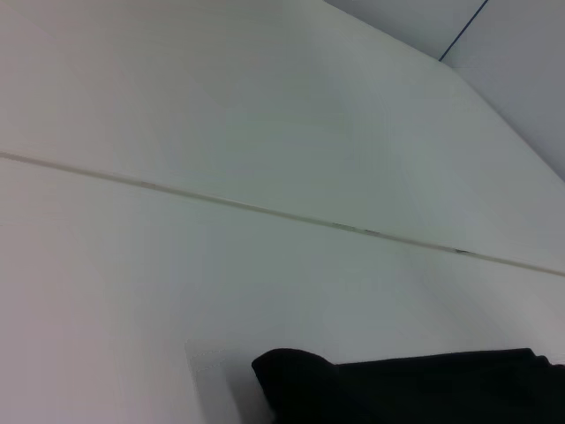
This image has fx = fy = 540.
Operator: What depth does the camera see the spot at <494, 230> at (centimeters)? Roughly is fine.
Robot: 53cm
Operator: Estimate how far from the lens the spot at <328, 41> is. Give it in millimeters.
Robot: 733mm
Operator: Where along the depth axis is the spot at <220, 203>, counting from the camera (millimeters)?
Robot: 319mm
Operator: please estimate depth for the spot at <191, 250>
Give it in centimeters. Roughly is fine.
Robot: 27cm
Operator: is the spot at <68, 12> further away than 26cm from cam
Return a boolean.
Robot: true
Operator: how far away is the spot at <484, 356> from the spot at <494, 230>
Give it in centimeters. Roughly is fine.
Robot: 22cm
